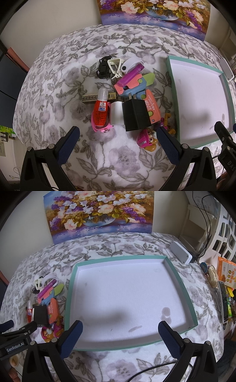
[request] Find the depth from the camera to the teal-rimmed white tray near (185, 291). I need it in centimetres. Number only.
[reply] 19.2
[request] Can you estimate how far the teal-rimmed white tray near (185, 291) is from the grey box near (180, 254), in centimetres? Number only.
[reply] 18.6
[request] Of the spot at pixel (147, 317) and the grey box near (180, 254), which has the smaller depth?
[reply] spot at pixel (147, 317)
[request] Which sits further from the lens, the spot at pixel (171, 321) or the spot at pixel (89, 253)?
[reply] spot at pixel (89, 253)
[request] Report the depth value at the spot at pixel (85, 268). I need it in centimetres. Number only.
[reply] 25.7
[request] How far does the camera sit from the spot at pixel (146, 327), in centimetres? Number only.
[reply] 17.7
